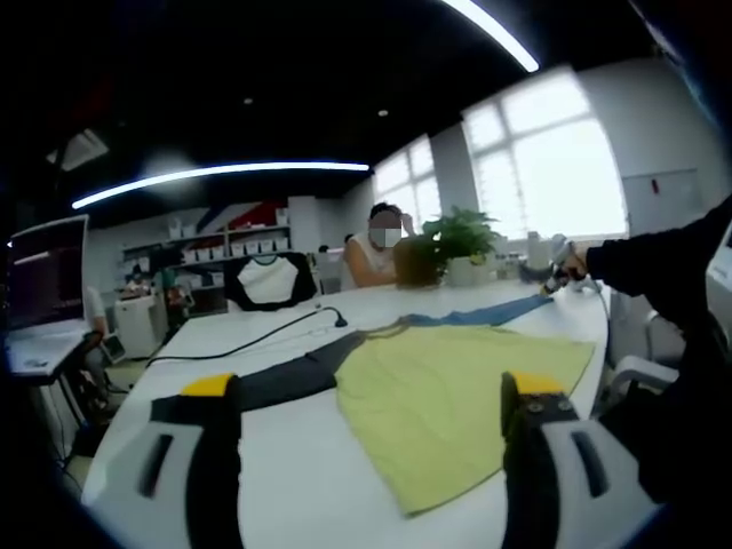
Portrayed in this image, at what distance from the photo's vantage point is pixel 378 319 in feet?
2.189

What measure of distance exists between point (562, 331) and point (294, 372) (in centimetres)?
51.2

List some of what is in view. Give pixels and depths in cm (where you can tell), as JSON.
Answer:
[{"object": "white worktop", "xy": [296, 480]}, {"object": "shirt", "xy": [456, 400], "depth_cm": 24.4}]

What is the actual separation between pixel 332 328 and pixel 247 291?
0.667m

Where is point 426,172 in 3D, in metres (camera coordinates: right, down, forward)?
(0.807, -1.496, 3.342)

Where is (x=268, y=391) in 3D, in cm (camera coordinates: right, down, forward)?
(-15.6, 18.1, 30.0)

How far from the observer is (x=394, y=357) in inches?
15.67

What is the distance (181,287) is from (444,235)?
4.071 metres

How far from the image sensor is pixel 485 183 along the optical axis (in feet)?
8.167

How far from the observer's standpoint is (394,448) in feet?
0.594

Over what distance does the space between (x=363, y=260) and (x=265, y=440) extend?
1.308 m

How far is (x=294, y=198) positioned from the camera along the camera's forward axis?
5.190m

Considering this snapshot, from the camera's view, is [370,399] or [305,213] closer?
[370,399]

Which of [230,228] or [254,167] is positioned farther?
[230,228]

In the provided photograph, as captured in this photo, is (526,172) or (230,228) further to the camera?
(230,228)

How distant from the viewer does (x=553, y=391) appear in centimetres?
6.9

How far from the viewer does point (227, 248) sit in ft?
14.086

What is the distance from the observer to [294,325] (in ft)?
2.256
